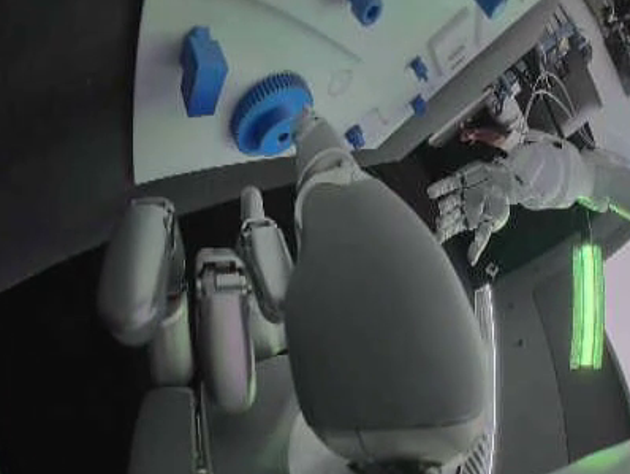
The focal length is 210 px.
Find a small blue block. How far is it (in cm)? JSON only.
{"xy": [201, 70], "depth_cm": 6.4}
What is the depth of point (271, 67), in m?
0.11
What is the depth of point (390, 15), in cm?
11.1
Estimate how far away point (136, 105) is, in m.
0.08
